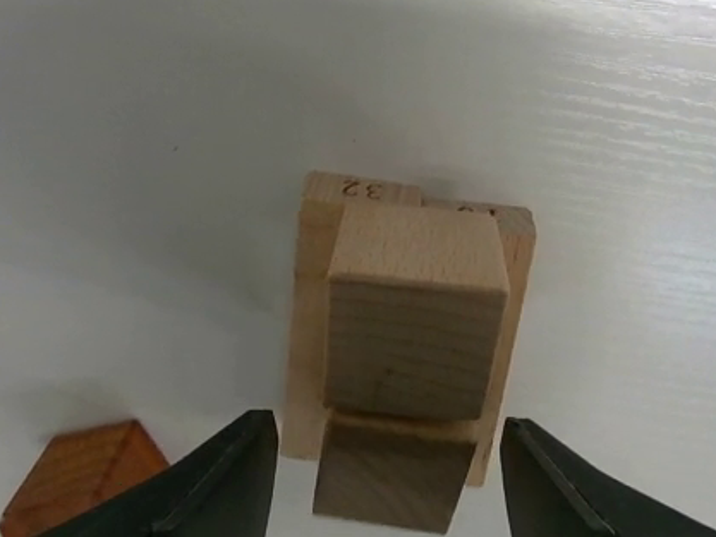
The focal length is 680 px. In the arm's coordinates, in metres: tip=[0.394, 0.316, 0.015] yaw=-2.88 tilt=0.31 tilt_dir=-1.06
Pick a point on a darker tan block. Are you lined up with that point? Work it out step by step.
Darker tan block: at (392, 481)
Where the gripper would land: (382, 427)
Gap right in the picture ≈ 0.003 m
Gap up in the picture ≈ 0.005 m (measured in the arm's xy plane; from this camera angle, the point appears below the landing spot)
Picture right, in the arm's axes = (cos(yaw), sin(yaw)) = (cos(-2.88), sin(-2.88)) = (-0.966, -0.259)
Picture up, in the arm's axes = (-sin(yaw), cos(yaw)) = (0.259, -0.966)
Move = gap right × picture right + gap up × picture up = 0.003 × (-0.966, -0.259) + 0.005 × (0.259, -0.966) = (-0.002, -0.006) m
Target = tip + move = (0.394, 0.316) + (-0.002, -0.006) = (0.392, 0.310) m
Distance to move = √((-0.002)² + (-0.006)²) = 0.006 m
Lined up (within 0.02 m)? 0.006 < 0.02, so yes
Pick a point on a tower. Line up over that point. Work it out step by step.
Tower: at (412, 313)
Where the gripper would land: (382, 427)
Gap right in the picture ≈ 0.006 m
Gap up in the picture ≈ 0.040 m
Picture right, in the arm's axes = (cos(yaw), sin(yaw)) = (cos(-2.88), sin(-2.88)) = (-0.966, -0.259)
Picture up, in the arm's axes = (-sin(yaw), cos(yaw)) = (0.259, -0.966)
Move = gap right × picture right + gap up × picture up = 0.006 × (-0.966, -0.259) + 0.040 × (0.259, -0.966) = (0.005, -0.040) m
Target = tip + move = (0.394, 0.316) + (0.005, -0.040) = (0.399, 0.276) m
Distance to move = √(0.005² + (-0.040)²) = 0.040 m
Lined up before moving (within 0.02 m)? 0.040 ≥ 0.02, so no
